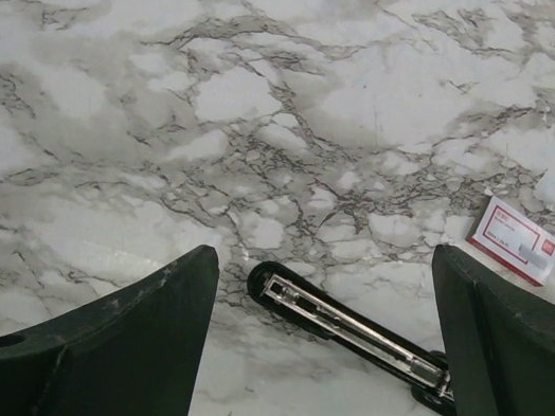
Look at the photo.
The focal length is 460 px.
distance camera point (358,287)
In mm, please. Roughly 314 millimeters.
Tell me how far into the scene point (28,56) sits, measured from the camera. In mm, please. Roughly 319 millimeters.
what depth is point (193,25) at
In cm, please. Roughly 33.2 centimeters.
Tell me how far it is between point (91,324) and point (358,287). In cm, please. Roughly 24.5 centimeters.
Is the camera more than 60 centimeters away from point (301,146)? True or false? False.
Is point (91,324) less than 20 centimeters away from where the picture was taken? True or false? True.
